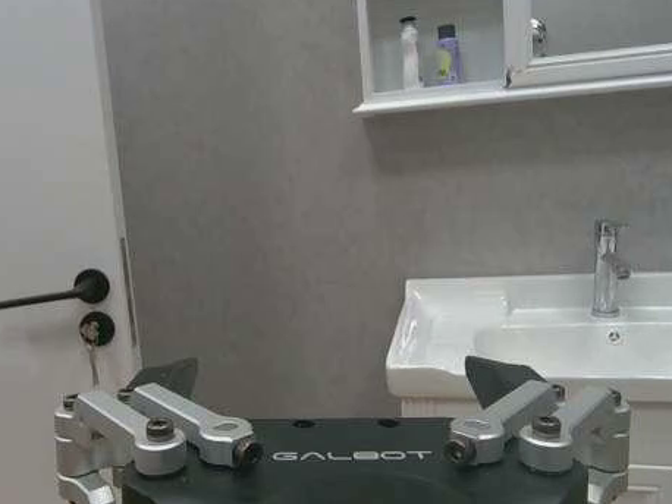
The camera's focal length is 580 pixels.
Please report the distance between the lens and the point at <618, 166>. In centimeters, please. Approximately 118.4 centimeters
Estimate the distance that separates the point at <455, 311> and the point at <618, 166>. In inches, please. Approximately 17.2 inches
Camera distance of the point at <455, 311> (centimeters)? Approximately 123.0 centimeters
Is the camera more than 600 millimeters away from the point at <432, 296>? Yes
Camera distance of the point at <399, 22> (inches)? Approximately 47.7 inches
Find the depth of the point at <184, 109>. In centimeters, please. Approximately 135.1 centimeters
